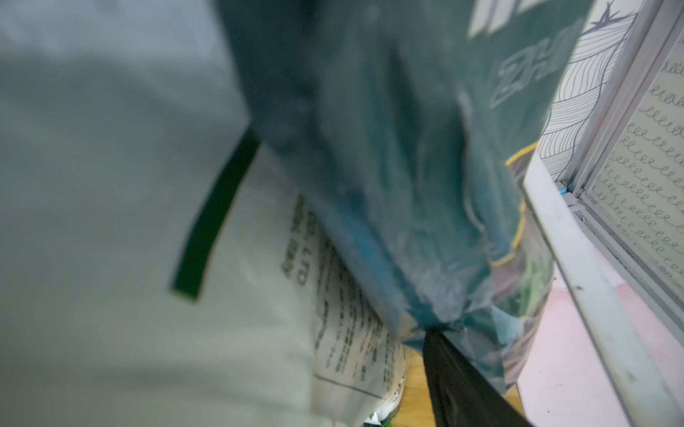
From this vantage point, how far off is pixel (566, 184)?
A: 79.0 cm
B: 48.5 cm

B

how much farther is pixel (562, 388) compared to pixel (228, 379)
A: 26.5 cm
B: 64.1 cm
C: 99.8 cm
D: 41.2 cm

A

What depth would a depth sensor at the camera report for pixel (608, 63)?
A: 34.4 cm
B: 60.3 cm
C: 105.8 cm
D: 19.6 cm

A

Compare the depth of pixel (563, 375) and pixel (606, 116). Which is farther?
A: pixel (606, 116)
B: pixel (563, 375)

A

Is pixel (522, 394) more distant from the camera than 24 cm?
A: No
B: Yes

B

